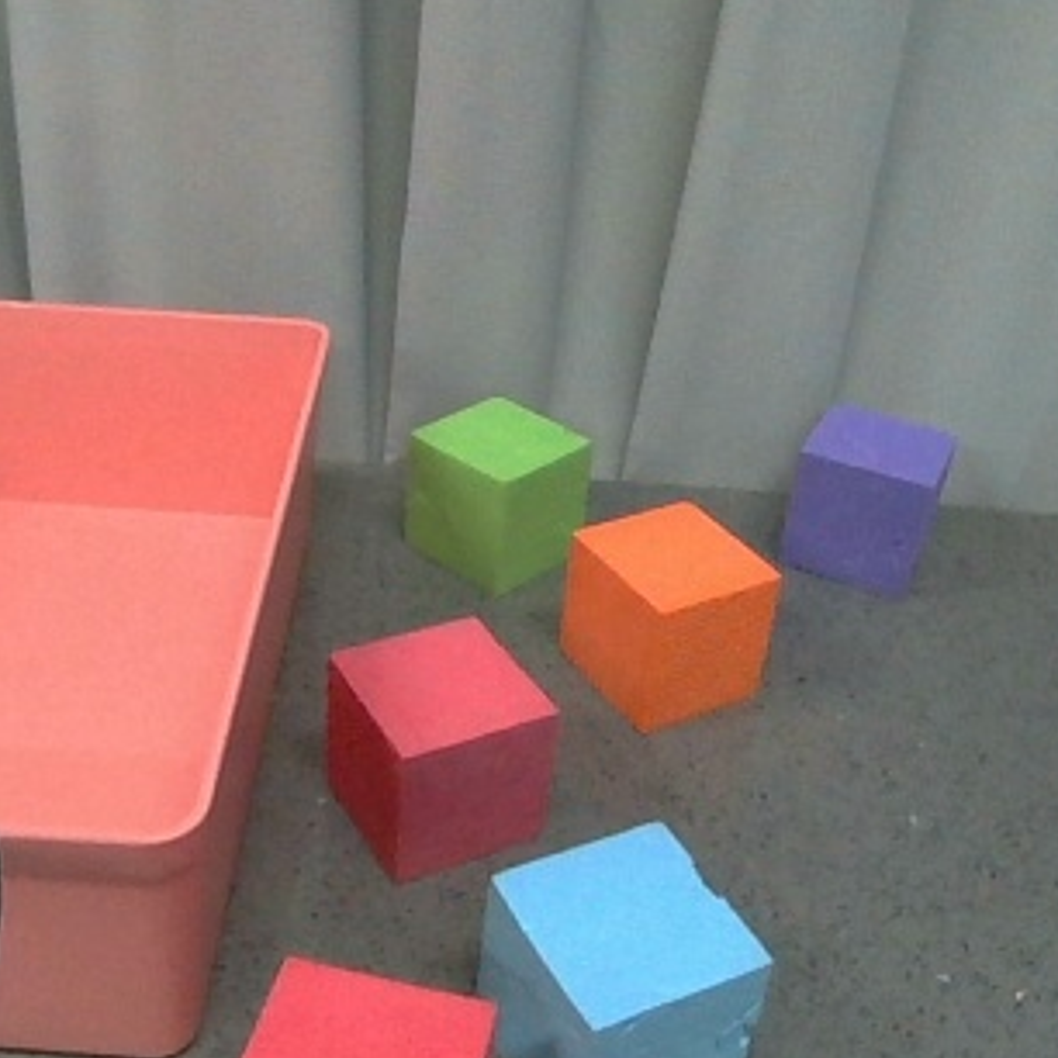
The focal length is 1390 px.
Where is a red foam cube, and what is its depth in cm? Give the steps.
Position in the image: (444, 741)
Edge pixels: (413, 633), (475, 860)
Span in the image = sqrt((475 - 413)**2 + (860 - 633)**2) = 235 px
True span ~ 8.2 cm
Depth = focal length * true span / span in the image = 1390 * 8.2 / 235 = 48.5 cm
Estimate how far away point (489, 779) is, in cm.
46.3
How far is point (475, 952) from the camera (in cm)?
44.8
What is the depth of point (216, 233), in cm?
66.0
